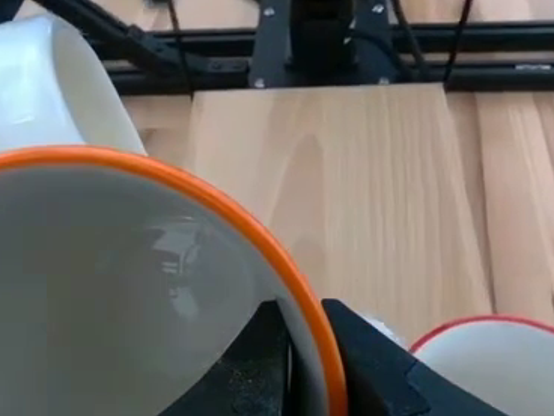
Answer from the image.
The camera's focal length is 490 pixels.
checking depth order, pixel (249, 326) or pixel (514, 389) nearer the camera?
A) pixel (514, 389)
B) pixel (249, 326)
B

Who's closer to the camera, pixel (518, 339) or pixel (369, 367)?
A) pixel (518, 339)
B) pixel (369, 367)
B

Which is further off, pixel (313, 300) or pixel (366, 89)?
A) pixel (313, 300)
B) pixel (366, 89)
B

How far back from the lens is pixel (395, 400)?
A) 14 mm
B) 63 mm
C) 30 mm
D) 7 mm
B

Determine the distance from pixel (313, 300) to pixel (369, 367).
13 mm.

